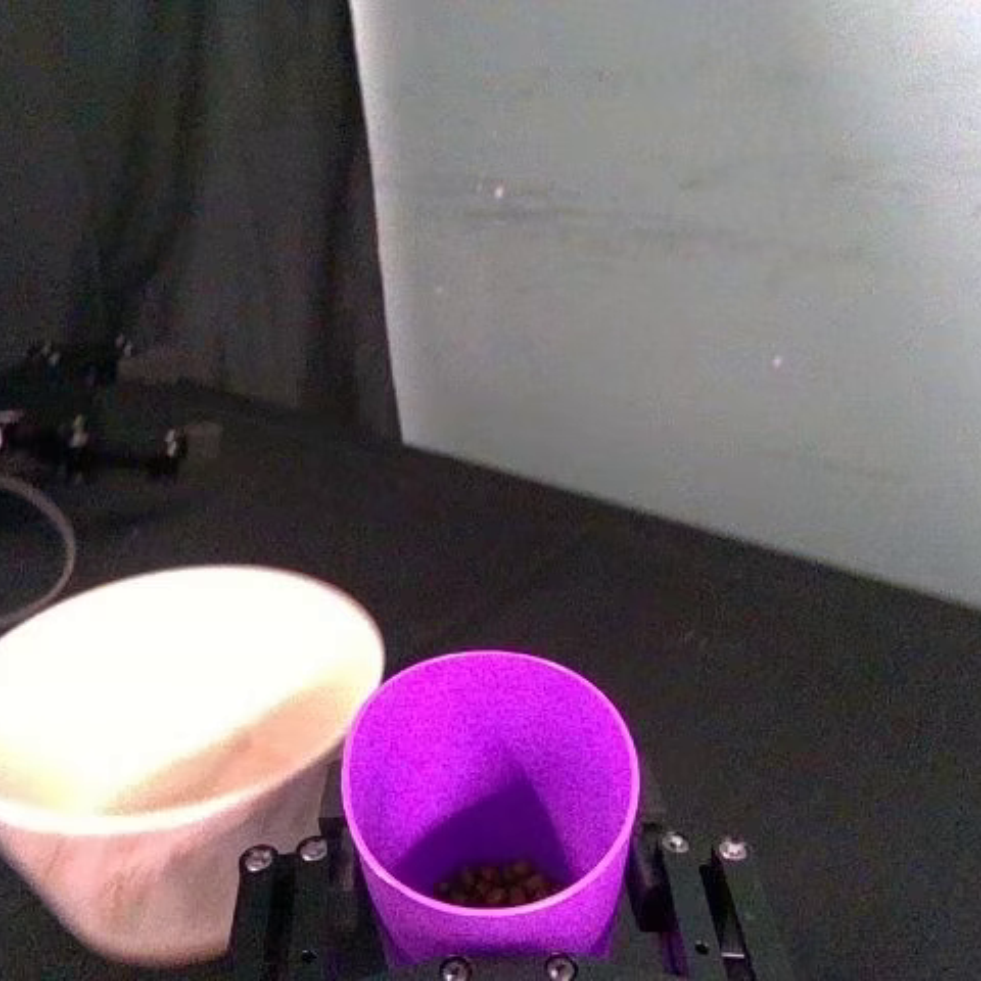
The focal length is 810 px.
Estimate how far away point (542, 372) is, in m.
0.909
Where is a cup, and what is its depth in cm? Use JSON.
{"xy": [489, 785], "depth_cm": 17.1}
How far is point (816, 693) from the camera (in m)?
0.361
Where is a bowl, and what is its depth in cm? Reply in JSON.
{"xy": [146, 726], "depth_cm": 30.9}
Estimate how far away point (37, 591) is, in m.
0.460
